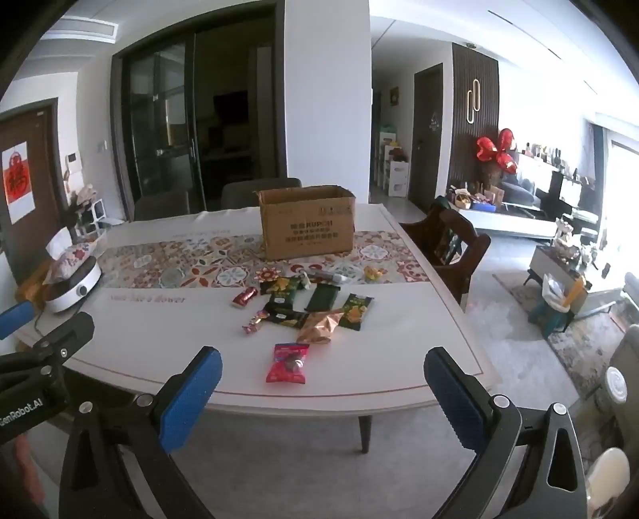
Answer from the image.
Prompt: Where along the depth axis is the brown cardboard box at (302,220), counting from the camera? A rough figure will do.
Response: It's 0.57 m away.

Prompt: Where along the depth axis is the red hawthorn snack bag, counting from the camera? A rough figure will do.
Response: It's 0.35 m away.

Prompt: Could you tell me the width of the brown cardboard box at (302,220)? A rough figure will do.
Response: Something like 0.22 m.

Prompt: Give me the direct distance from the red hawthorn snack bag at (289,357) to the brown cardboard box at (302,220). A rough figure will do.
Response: 0.34 m or so.

